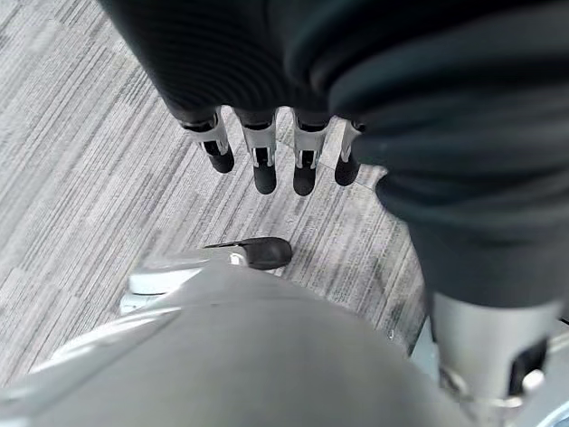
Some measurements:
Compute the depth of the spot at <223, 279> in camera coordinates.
The depth is 0.252 meters.

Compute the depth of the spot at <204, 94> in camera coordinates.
The depth is 0.083 meters.

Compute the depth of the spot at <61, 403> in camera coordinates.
The depth is 0.078 meters.

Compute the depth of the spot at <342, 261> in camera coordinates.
The depth is 0.556 meters.

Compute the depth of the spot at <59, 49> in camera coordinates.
The depth is 0.571 meters.

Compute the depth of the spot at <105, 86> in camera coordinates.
The depth is 0.569 meters.

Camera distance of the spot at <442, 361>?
It's 0.075 meters away.

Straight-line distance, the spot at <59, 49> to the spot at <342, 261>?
About 0.686 meters.

